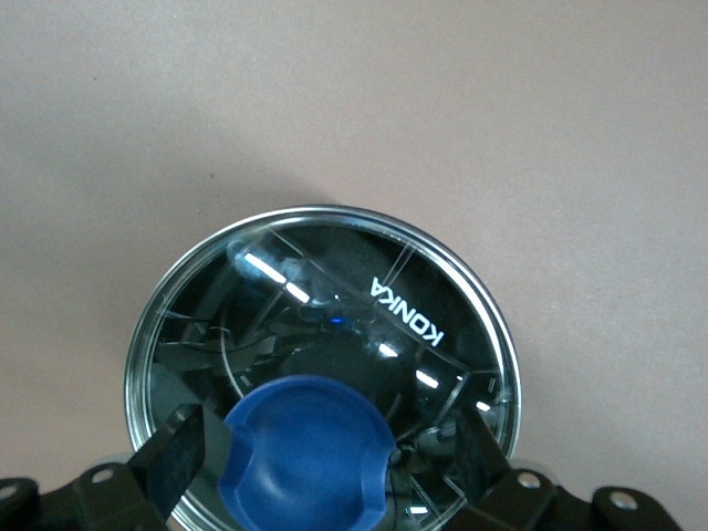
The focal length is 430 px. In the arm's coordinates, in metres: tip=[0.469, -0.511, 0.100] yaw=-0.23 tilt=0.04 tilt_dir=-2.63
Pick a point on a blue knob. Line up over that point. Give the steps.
Blue knob: pixel (300, 425)
Going straight down, the gripper lands at: (330, 432)
Error right in the picture ≈ -0.008 m
Error up in the picture ≈ 0.013 m
Picture right, in the arm's axes = (cos(yaw), sin(yaw)) = (cos(-0.23), sin(-0.23)) = (0.974, -0.228)
Picture up, in the arm's axes = (-sin(yaw), cos(yaw)) = (0.228, 0.974)
Move = error right · picture right + error up · picture up = -0.008 · (0.974, -0.228) + 0.013 · (0.228, 0.974) = (-0.005, 0.014) m
Target = tip + move = (0.469, -0.511) + (-0.005, 0.014) = (0.464, -0.497) m
Distance to move = √((-0.005)² + 0.014²) = 0.015 m
Lined up to begin with (within 0.02 m)? 0.015 < 0.02, so yes
